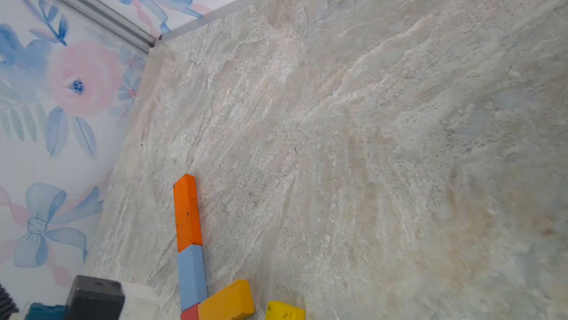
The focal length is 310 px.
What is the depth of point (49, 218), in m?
0.57
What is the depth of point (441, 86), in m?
0.23
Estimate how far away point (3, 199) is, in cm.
52.6
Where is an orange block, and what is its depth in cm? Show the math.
Position in the image: (184, 187)
Edge pixels: (182, 177), (190, 245)
Apparent size = √((190 − 182)² + (245 − 177)²) = 68 px
Physical size ≈ 8.4 cm
Depth = focal length × physical size / apparent size = 310 × 8.4 / 68 = 38.3 cm
